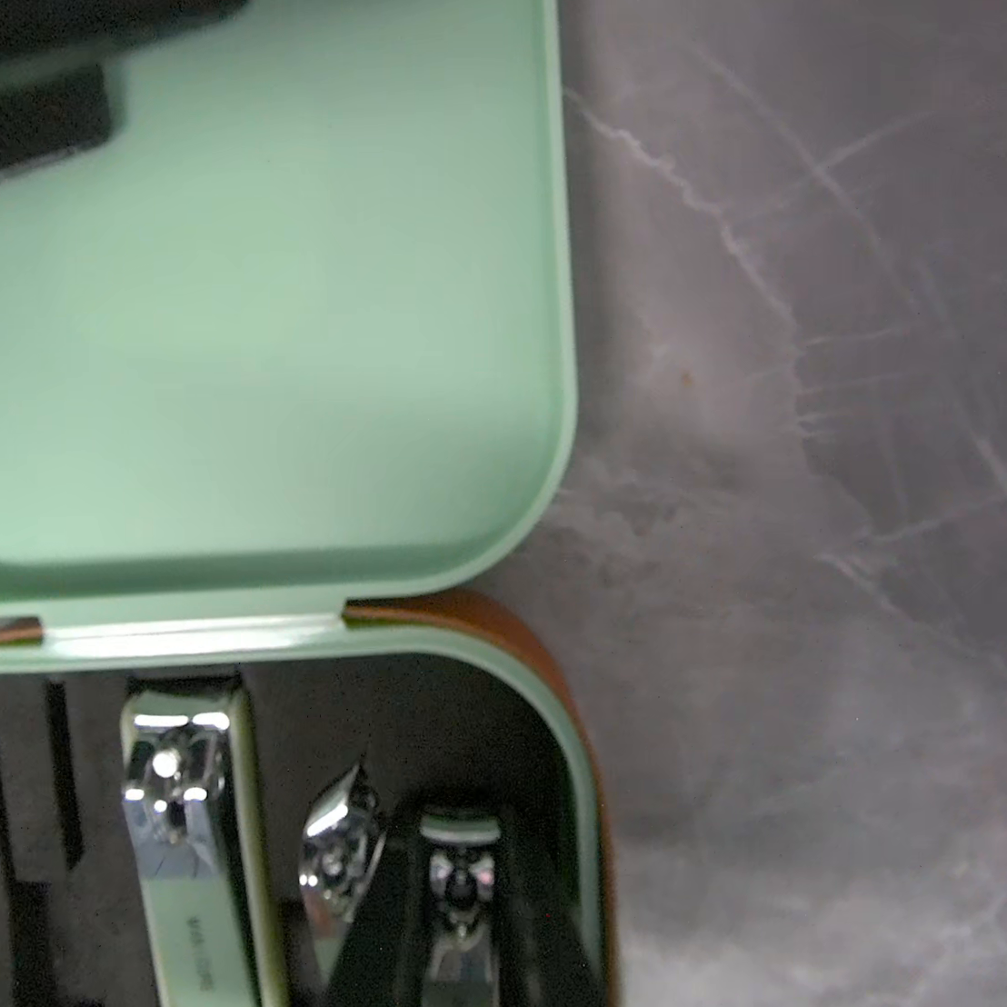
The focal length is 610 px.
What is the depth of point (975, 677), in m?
0.100
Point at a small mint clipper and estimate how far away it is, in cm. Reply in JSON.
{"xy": [188, 795], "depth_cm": 9.4}
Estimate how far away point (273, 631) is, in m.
0.088
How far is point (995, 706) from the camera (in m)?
0.101
